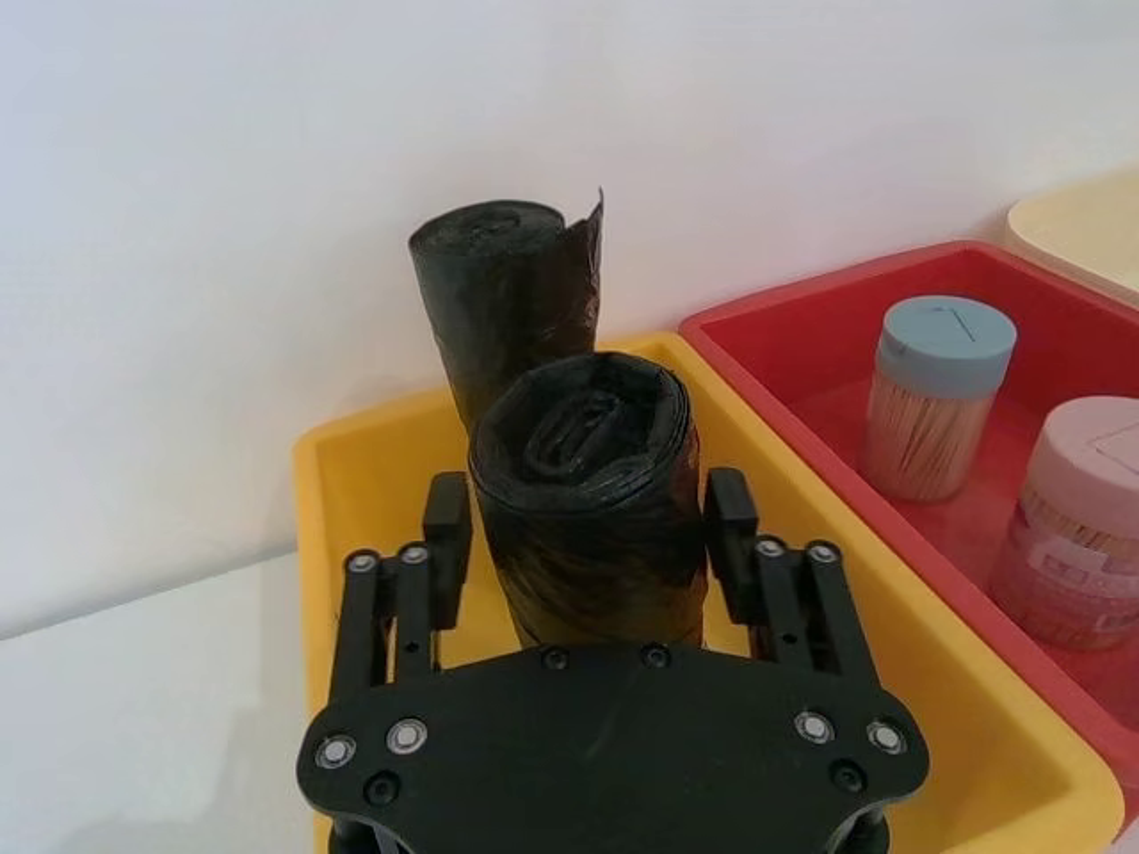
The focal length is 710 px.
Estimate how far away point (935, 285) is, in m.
0.377
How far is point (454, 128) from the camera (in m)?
0.276
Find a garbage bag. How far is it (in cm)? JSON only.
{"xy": [508, 276], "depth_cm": 20.5}
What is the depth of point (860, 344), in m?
0.382
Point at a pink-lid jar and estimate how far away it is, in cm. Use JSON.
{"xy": [1065, 573], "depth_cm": 24.1}
